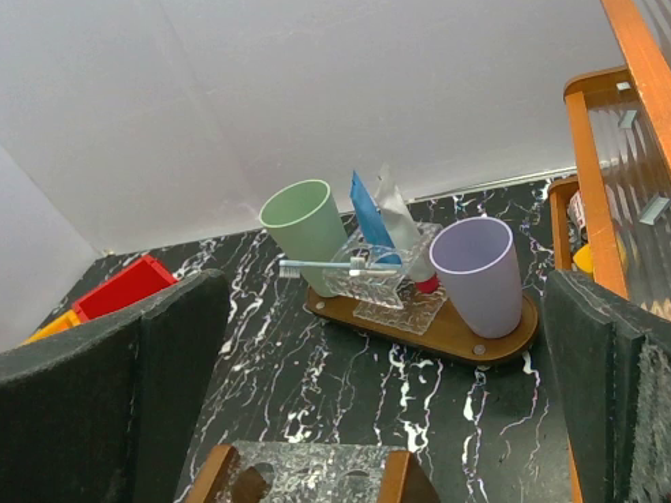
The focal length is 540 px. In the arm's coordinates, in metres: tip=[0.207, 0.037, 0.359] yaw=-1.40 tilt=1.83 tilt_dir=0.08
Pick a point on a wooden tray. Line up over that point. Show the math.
Wooden tray: at (450, 340)
Going straight down, the gripper lands: below the picture
Error right in the picture ~ -0.051 m
Error up in the picture ~ 0.267 m
Picture right, in the arm's axes = (cos(yaw), sin(yaw)) = (cos(-1.40), sin(-1.40)) = (0.170, -0.985)
Picture up, in the arm's axes = (-sin(yaw), cos(yaw)) = (0.985, 0.170)
Move = error right * picture right + error up * picture up = -0.051 * (0.170, -0.985) + 0.267 * (0.985, 0.170) = (0.254, 0.096) m
New position = tip + move = (0.207, 0.037) + (0.254, 0.096) = (0.461, 0.133) m
Length of the move = sqrt(0.254**2 + 0.096**2) = 0.272 m
Lined up before the move (within 0.02 m)? 0.272 >= 0.02, so no
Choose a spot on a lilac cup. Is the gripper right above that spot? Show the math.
Lilac cup: at (493, 274)
Going straight down, the gripper lands: below the picture
Error right in the picture ~ 0.012 m
Error up in the picture ~ 0.242 m
Picture right, in the arm's axes = (cos(yaw), sin(yaw)) = (cos(-1.40), sin(-1.40)) = (0.170, -0.985)
Picture up, in the arm's axes = (-sin(yaw), cos(yaw)) = (0.985, 0.170)
Move = error right * picture right + error up * picture up = 0.012 * (0.170, -0.985) + 0.242 * (0.985, 0.170) = (0.240, 0.029) m
New position = tip + move = (0.207, 0.037) + (0.240, 0.029) = (0.447, 0.066) m
Length of the move = sqrt(0.240**2 + 0.029**2) = 0.242 m
Lined up (within 0.02 m)? 0.242 >= 0.02, so no
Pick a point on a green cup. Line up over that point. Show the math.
Green cup: at (302, 220)
Going straight down, the gripper lands: below the picture
Error right in the picture ~ -0.173 m
Error up in the picture ~ 0.365 m
Picture right, in the arm's axes = (cos(yaw), sin(yaw)) = (cos(-1.40), sin(-1.40)) = (0.170, -0.985)
Picture up, in the arm's axes = (-sin(yaw), cos(yaw)) = (0.985, 0.170)
Move = error right * picture right + error up * picture up = -0.173 * (0.170, -0.985) + 0.365 * (0.985, 0.170) = (0.330, 0.232) m
New position = tip + move = (0.207, 0.037) + (0.330, 0.232) = (0.537, 0.269) m
Length of the move = sqrt(0.330**2 + 0.232**2) = 0.403 m
Lined up before the move (within 0.02 m)? 0.403 >= 0.02, so no
